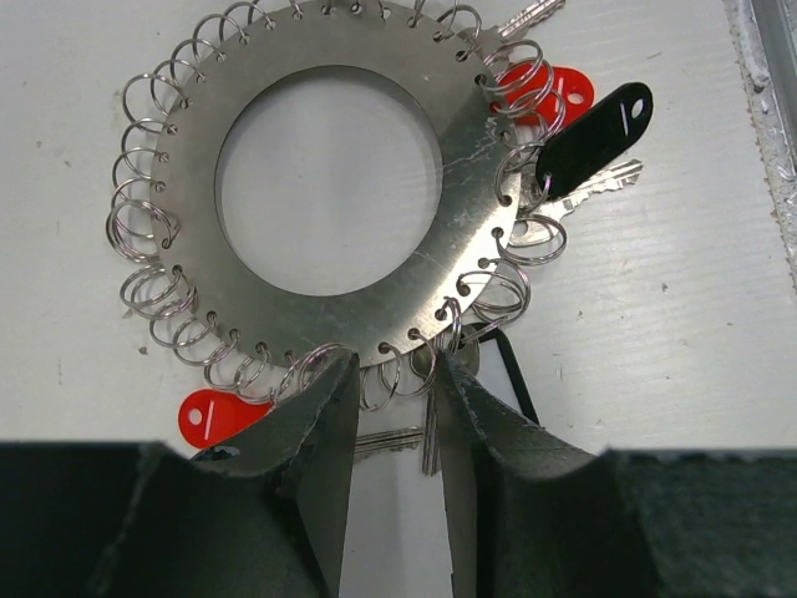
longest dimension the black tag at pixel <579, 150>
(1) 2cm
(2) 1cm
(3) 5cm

3

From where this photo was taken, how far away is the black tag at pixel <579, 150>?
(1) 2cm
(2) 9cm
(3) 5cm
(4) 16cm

4

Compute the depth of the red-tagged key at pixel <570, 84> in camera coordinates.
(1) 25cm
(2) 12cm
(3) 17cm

3

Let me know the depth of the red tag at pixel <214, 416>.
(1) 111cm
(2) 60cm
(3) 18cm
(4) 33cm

3

